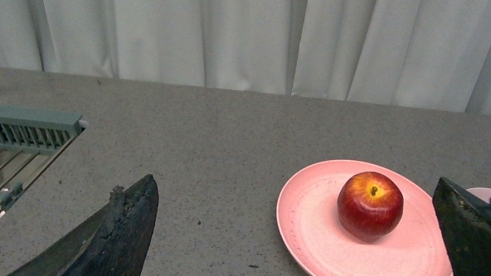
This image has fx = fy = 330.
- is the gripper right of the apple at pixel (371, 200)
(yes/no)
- No.
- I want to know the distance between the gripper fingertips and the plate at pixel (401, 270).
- 36.2 centimetres.
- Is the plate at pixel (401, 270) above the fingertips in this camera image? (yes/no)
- No.
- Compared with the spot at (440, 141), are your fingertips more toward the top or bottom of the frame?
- Bottom.
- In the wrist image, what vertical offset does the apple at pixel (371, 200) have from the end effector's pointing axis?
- Down by 20.3 centimetres.
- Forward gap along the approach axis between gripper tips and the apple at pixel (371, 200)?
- 21.6 centimetres.
